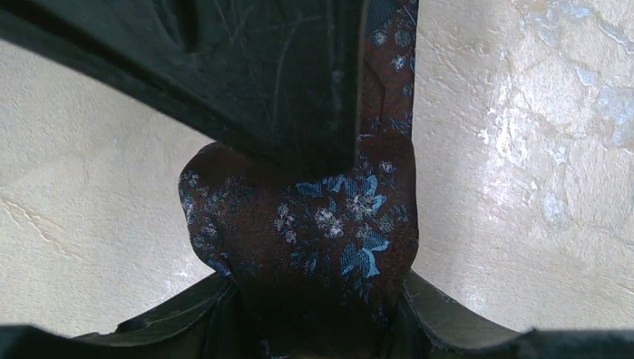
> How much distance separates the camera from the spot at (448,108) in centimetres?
15.3 centimetres
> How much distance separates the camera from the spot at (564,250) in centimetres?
15.0 centimetres
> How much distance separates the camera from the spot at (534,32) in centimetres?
14.9 centimetres
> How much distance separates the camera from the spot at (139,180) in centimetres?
16.5 centimetres
